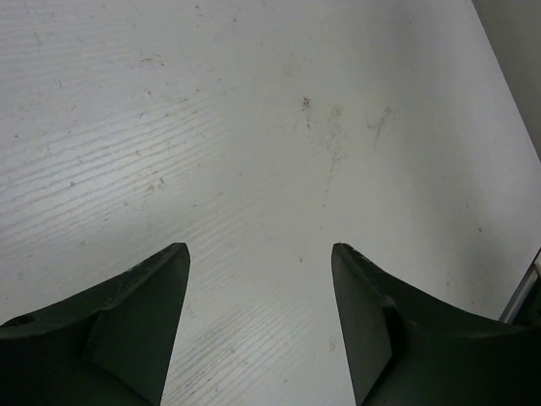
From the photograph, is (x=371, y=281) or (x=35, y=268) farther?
(x=35, y=268)

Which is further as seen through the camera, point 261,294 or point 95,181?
point 261,294

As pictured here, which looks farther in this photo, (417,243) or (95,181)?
(417,243)

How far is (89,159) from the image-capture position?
0.609 ft

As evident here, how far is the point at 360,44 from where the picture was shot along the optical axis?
337 mm

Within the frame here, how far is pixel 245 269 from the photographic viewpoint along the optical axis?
0.22 meters

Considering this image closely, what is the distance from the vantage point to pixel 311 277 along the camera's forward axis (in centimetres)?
25.1

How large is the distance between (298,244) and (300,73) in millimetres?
129

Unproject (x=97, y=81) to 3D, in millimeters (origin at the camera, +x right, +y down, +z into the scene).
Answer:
(-90, -63, 196)

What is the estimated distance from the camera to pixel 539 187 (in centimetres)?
50.7

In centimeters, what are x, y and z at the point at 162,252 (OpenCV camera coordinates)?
(-3.8, 1.7, 13.1)

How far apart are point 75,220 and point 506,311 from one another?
0.41 metres

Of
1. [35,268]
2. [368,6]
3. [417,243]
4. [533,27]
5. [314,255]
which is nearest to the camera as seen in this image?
[35,268]

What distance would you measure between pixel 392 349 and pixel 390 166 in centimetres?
27.0

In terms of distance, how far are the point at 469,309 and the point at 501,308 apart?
63 millimetres

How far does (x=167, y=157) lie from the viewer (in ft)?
0.69

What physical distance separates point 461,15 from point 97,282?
516 millimetres

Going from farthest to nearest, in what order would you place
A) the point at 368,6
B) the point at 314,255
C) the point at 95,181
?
the point at 368,6
the point at 314,255
the point at 95,181

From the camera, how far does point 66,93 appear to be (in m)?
0.19

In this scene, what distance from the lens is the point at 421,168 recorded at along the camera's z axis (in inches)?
13.87

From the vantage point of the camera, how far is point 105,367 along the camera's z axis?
7.7cm

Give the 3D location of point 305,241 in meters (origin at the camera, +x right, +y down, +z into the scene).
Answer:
(0.024, 0.026, 0.254)

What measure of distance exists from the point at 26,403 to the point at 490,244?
1.435 feet
